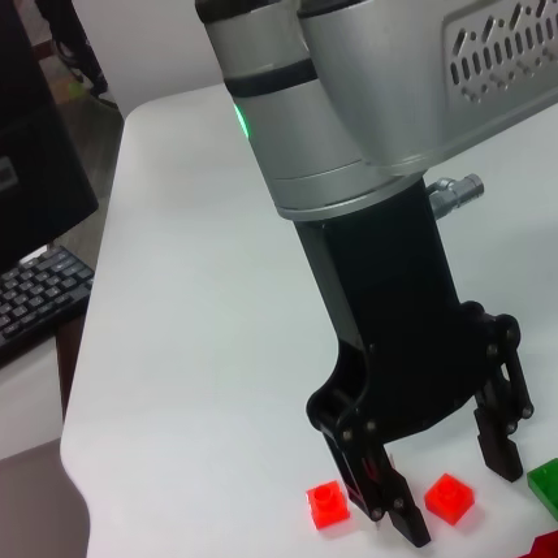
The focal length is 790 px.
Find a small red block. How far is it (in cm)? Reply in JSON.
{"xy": [450, 497], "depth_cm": 33.7}
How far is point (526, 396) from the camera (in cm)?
32.0
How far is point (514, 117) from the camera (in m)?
0.23
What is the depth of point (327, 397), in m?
0.29
